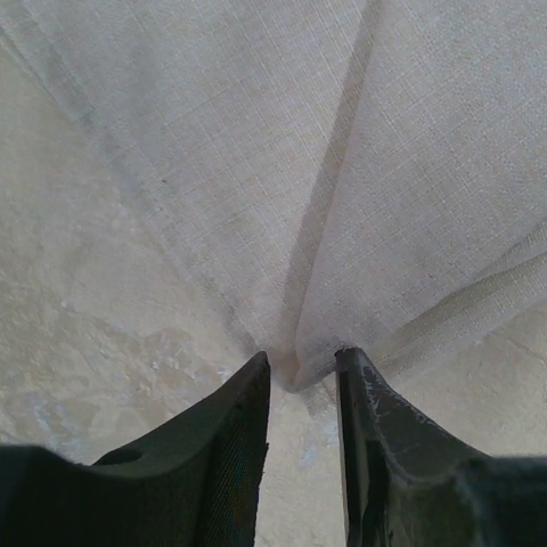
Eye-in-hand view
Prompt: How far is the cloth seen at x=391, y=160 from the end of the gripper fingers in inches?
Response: 2.7 inches

